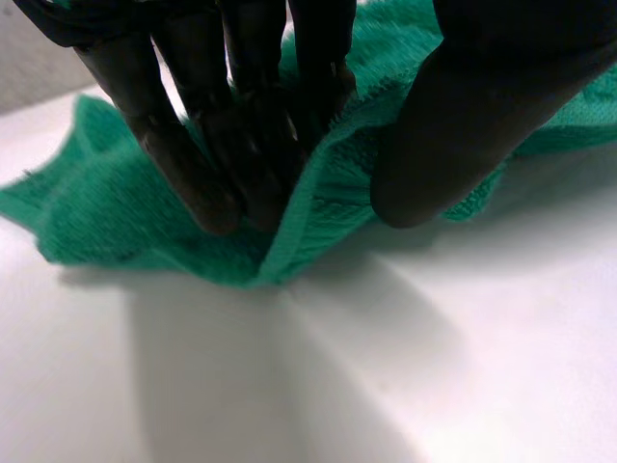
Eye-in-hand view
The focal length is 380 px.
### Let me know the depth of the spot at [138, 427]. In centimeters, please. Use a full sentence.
From the lens, the spot at [138, 427] is about 18.3 centimetres away.

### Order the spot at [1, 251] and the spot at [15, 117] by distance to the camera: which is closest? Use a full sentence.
Between the spot at [1, 251] and the spot at [15, 117], the one closer to the camera is the spot at [1, 251].

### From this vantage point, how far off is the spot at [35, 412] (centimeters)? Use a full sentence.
Looking through the camera, the spot at [35, 412] is about 18.7 centimetres away.

